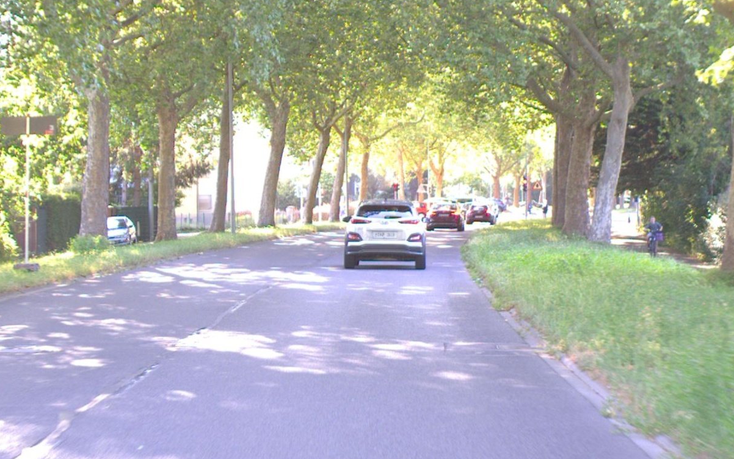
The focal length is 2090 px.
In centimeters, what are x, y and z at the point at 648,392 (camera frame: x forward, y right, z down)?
(1538, 207, 119)

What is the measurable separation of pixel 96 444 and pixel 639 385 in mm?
5133

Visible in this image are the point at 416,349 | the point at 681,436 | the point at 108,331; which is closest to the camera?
the point at 681,436

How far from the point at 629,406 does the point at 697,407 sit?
202 centimetres

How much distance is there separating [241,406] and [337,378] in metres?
2.51

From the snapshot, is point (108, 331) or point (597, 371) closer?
point (597, 371)

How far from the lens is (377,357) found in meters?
19.8

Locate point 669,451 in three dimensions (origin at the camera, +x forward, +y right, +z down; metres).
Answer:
(12.73, 1.84, 1.34)

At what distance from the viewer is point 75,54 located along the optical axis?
50.1m

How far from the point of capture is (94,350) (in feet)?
66.1

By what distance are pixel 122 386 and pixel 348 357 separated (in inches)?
148

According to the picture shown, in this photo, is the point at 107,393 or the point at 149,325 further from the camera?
the point at 149,325

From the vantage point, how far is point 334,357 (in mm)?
19725

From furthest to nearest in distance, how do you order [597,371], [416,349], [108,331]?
[108,331] → [416,349] → [597,371]

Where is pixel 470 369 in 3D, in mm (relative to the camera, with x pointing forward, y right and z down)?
(18654, 923, 1239)

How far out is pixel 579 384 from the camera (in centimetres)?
1719

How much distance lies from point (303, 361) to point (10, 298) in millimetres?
11435

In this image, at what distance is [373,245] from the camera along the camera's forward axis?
150 feet

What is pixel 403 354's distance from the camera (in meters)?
20.3

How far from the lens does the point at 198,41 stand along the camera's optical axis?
61.2 metres

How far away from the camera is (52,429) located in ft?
44.1

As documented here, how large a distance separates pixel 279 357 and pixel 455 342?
9.20 feet
